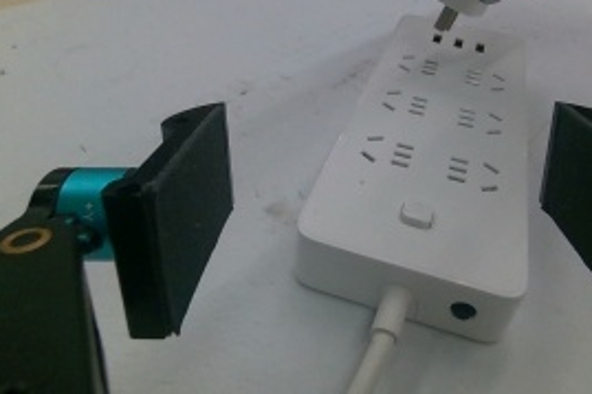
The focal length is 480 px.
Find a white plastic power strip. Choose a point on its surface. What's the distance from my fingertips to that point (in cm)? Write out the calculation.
Where the fingertips would meet: pixel (386, 161), depth ≈ 11.4 cm
White plastic power strip: pixel (414, 212), depth ≈ 18.5 cm
Forward = object depth - fingertip depth = 18.5 - 11.4 = 7.1 cm
Right of the fingertips ≈ 1.7 cm
Down from the fingertips ≈ 2.4 cm
Distance = √(forward² + right² + down²) = √(7.1² + 1.7² + 2.4²) = 7.7 cm
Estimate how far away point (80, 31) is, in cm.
34.0
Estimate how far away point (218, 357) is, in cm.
16.7
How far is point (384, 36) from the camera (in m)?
0.38
